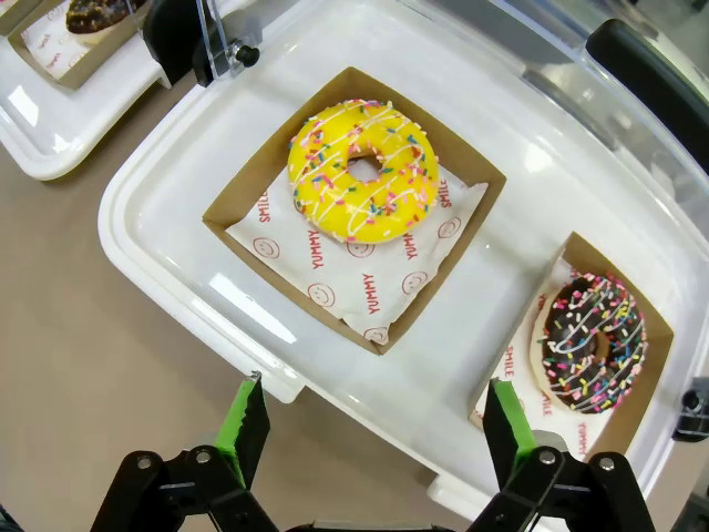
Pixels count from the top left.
The estimated depth of the point at [594, 196] from the camera is 28 cm.
Of the point at [575, 504] and the point at [417, 410], the camera is farther from the point at [417, 410].
distance from the point at [553, 453] to the point at [594, 196] is roughly 27 cm
